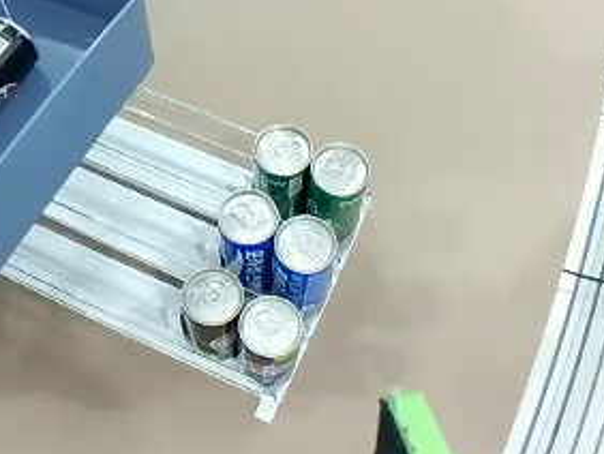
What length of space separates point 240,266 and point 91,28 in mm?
249

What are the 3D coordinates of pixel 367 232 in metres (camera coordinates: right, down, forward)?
(0.068, 0.006, 0.800)

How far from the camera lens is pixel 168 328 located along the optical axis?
737mm

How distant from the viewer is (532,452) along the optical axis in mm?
850

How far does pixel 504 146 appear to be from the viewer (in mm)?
855

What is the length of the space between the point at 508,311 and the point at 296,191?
26.4 cm

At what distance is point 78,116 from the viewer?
56.8 cm

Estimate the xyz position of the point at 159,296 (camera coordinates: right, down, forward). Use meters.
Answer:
(-0.139, 0.070, 0.750)

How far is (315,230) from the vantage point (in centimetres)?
63.9

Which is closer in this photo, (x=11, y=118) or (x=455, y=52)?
(x=11, y=118)

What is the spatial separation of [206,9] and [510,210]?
1.418ft

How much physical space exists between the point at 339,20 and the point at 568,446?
0.578 m

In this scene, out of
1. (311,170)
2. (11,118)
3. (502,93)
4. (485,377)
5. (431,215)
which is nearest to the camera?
(11,118)

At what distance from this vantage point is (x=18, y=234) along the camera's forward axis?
561mm

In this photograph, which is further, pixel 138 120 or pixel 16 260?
pixel 138 120

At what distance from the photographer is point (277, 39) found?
0.894 meters

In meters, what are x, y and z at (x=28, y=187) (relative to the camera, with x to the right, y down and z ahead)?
(-0.202, -0.028, 0.546)

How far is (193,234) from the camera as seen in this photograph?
2.557 ft

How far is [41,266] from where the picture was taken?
753 millimetres

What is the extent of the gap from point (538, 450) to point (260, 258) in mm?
438

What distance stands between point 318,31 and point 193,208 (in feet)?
0.908

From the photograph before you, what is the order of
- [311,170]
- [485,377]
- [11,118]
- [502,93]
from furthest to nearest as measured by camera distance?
[502,93]
[485,377]
[311,170]
[11,118]

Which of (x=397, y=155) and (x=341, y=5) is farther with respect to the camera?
(x=341, y=5)
